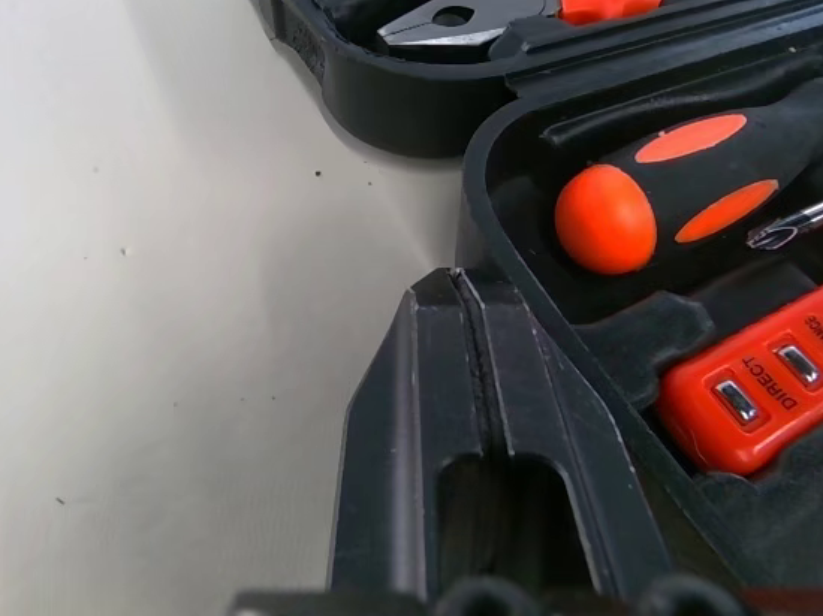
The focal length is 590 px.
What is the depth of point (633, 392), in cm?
8.6
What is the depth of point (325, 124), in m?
0.160
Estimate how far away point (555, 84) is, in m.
0.126
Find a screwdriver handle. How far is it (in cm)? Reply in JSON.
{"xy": [677, 190], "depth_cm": 11.2}
